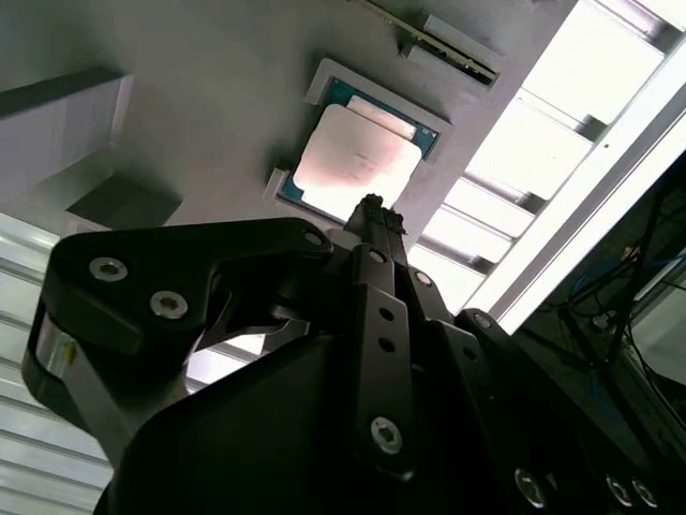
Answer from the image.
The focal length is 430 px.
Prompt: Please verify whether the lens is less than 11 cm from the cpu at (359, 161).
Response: no

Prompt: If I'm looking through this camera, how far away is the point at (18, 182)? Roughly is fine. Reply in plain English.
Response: The z-distance from the camera to the point at (18, 182) is 13 cm.

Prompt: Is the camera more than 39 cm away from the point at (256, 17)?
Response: no

